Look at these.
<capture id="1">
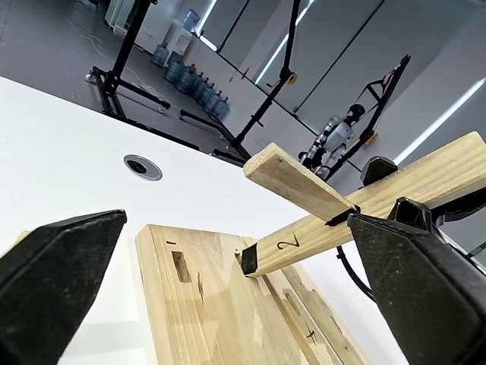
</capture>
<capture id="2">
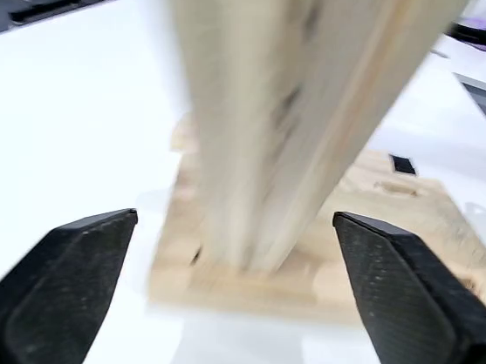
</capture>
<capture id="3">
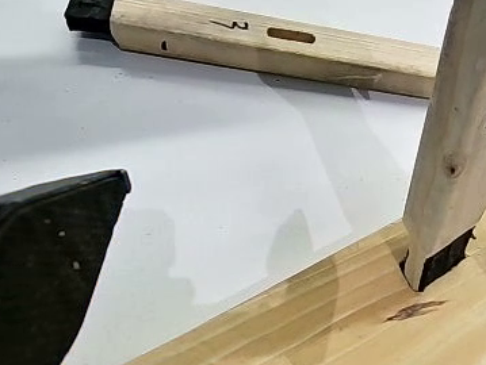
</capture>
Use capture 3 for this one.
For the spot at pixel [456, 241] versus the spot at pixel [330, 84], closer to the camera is the spot at pixel [456, 241].
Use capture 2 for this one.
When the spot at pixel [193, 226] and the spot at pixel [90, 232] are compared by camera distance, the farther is the spot at pixel [193, 226].
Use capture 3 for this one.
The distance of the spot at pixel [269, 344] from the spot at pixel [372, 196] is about 10 cm.
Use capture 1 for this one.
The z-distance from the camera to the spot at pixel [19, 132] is 25 cm.
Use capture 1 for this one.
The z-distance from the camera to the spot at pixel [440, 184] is 17 cm.
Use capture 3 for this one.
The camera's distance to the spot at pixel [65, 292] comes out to 8 cm.
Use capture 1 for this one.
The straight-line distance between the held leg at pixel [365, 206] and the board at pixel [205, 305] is 16 cm.
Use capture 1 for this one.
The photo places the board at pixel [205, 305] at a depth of 20 cm.
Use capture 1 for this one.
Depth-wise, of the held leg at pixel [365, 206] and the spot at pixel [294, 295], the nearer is the held leg at pixel [365, 206].
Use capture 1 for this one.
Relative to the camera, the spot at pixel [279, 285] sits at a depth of 29 cm.
